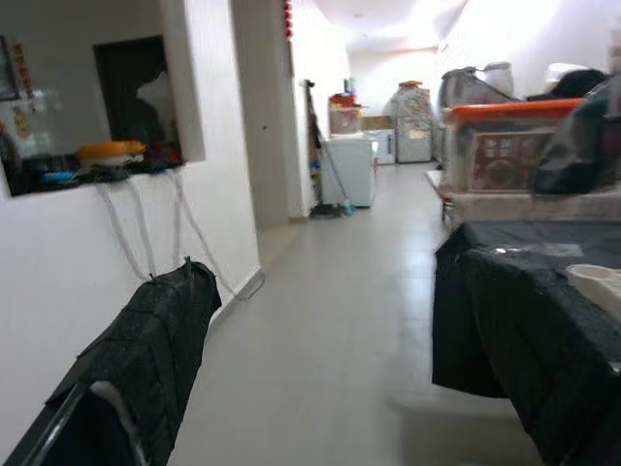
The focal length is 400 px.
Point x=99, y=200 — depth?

109.8 cm.

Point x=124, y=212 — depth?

119.9 cm.

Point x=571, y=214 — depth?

114.7 cm.

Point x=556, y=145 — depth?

110.9 cm.

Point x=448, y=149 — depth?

128.6 cm.

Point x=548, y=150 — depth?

111.4 cm.

